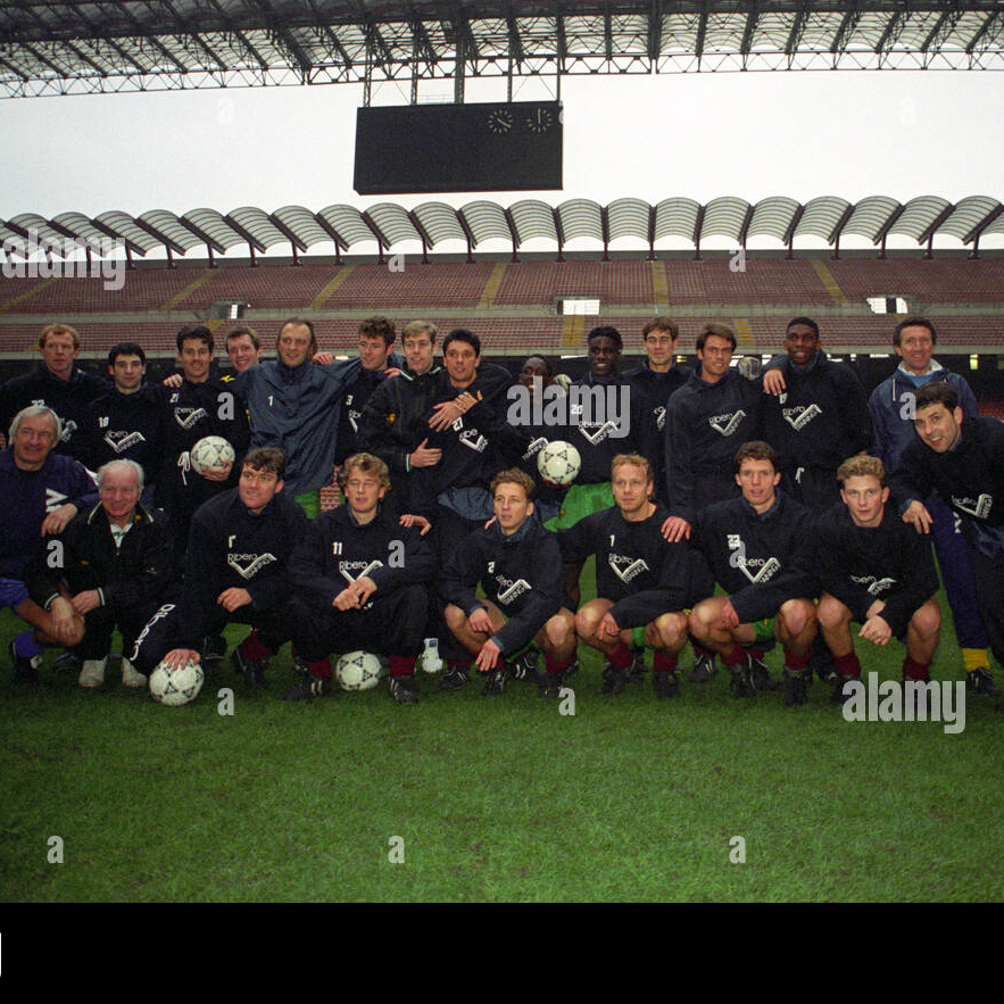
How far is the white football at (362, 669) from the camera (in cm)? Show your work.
Edges: (334, 671), (383, 671)
True span: about 29.8 cm
Apparent span = 383 - 334 = 49 px
Focal length: about 790 px
Distance = focal length * true span / apparent span = 790 * 29.8 / 49 = 480.4 cm
